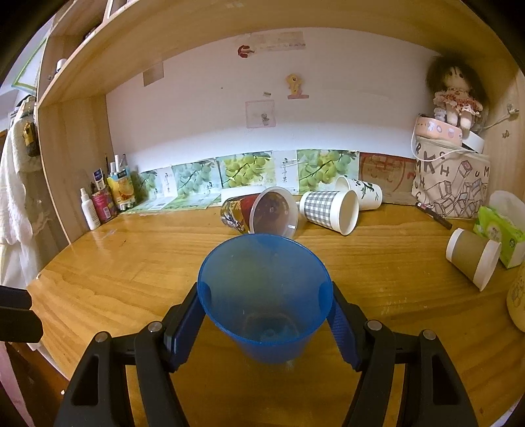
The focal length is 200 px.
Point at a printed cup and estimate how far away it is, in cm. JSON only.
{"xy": [334, 211], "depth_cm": 28.1}
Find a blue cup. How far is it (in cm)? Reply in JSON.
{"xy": [263, 288], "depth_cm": 13.9}
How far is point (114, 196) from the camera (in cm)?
51.1
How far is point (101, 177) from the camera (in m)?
0.435
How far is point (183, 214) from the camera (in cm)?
44.7
